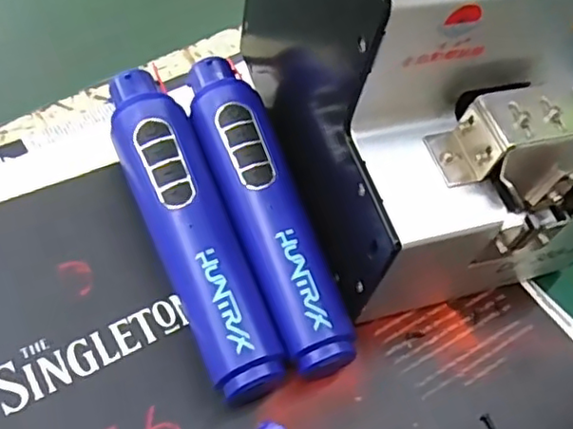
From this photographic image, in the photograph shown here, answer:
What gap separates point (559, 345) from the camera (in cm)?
30.5

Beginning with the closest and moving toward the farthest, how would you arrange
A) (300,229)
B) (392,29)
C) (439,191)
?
1. (392,29)
2. (439,191)
3. (300,229)

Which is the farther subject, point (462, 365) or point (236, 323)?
point (462, 365)

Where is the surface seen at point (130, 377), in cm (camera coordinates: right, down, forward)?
(-6.8, 7.1, 27.2)

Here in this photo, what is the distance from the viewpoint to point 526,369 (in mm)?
298

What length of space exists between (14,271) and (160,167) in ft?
0.273

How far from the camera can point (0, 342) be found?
0.892 feet

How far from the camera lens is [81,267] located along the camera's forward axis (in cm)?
29.2

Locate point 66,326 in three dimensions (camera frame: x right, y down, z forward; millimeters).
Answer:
(-99, 50, 279)

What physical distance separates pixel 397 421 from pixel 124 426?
4.60 inches

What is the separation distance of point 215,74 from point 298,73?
4.5 cm

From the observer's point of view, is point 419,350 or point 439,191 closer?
point 439,191

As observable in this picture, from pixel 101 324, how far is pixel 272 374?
0.083 meters

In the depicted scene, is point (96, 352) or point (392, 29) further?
point (96, 352)

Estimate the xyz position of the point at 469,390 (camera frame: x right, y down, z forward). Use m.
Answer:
(0.083, 0.080, 0.288)

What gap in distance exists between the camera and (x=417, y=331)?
0.985ft

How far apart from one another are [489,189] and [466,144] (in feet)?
0.068

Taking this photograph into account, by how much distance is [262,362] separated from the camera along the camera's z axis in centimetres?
25.8

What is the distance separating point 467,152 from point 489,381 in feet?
0.361

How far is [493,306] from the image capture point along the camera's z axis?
312 millimetres

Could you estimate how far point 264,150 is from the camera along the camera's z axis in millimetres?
303

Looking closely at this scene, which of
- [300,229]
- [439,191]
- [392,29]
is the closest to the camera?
[392,29]

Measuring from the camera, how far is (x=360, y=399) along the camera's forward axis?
27.9 centimetres
